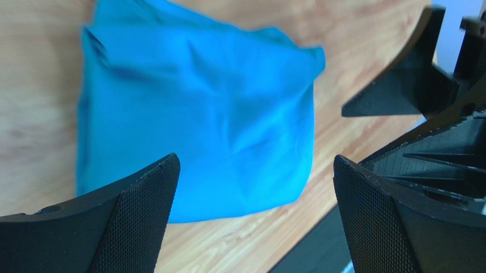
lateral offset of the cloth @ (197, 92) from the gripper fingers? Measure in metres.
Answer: Left: 0.057 m.
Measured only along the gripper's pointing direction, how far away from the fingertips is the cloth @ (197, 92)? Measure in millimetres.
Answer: About 106 mm.
